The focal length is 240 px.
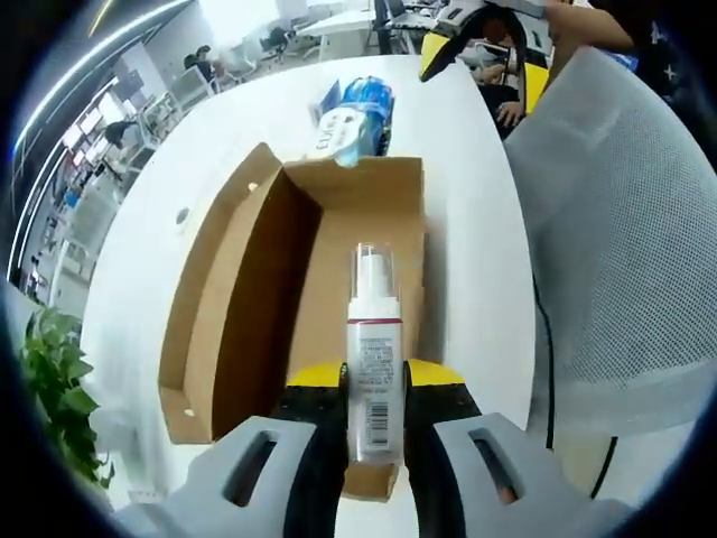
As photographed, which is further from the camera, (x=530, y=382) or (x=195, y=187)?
(x=195, y=187)

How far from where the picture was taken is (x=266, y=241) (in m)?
0.221

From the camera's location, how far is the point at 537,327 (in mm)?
228

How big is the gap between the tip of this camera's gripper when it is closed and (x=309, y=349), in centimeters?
13.6

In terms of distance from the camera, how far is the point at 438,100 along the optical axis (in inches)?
16.20

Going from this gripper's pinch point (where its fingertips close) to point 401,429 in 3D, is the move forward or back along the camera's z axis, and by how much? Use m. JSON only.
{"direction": "back", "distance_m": 0.036}

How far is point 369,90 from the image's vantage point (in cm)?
35.4

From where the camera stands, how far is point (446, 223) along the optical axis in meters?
0.283

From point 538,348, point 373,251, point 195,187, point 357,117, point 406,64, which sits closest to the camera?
point 373,251

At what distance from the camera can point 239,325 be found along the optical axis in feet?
0.602

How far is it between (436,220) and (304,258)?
0.557 ft

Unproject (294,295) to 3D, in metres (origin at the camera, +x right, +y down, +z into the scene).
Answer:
(-0.087, 0.040, 0.263)

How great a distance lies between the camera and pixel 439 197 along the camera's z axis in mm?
301

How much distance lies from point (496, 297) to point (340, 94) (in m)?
0.466

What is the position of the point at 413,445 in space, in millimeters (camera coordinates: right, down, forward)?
(15, 62, 61)

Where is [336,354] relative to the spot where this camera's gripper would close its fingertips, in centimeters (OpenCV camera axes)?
(-3.1, 4.7, 10.7)

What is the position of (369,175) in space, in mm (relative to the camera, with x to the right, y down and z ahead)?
(0, -89, 238)

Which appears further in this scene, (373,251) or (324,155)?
(324,155)

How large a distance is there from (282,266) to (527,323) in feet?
0.926

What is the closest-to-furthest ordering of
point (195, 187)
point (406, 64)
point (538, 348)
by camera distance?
point (538, 348), point (195, 187), point (406, 64)

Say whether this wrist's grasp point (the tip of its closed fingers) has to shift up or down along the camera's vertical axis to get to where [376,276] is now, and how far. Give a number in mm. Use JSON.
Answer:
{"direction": "up", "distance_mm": 42}

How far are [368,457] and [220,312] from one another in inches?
6.88

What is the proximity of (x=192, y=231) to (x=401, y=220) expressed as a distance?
0.369m

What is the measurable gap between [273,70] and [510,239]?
4.135m

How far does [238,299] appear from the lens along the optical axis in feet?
0.605

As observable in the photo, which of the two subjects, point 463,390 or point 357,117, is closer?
point 463,390

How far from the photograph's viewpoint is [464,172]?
1.036ft
